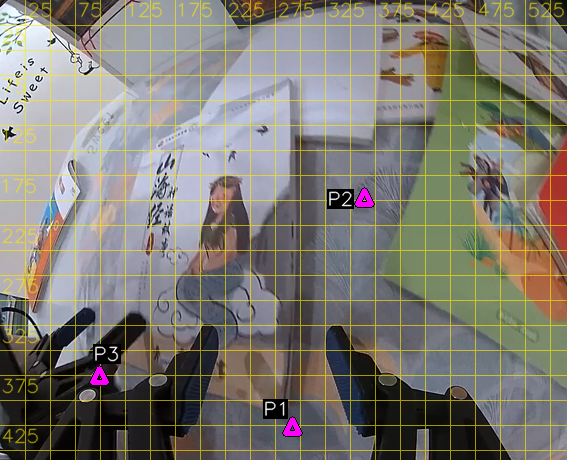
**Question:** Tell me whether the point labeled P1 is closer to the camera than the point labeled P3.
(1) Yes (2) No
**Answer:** 2

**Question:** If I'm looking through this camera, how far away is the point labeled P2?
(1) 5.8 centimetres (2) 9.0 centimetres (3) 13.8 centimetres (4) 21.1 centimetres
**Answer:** 3

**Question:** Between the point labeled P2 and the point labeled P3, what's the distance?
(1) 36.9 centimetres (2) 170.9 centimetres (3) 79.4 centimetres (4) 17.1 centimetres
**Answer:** 4

